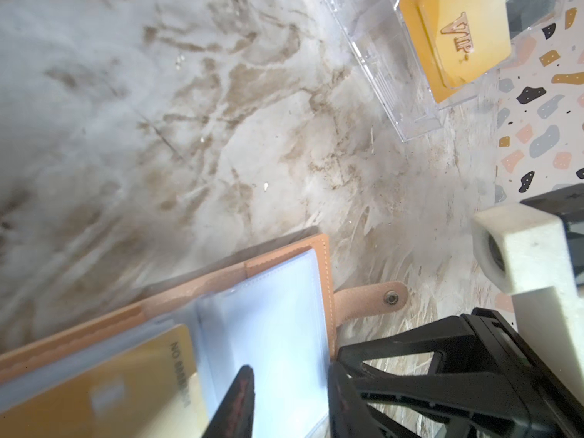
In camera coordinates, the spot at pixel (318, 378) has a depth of 5.9 in.
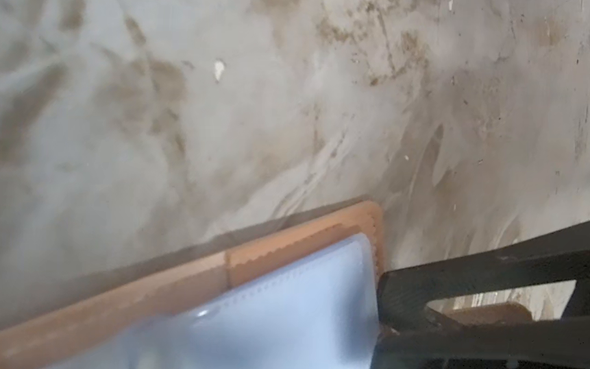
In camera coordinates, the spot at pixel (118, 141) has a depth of 3.4 in.
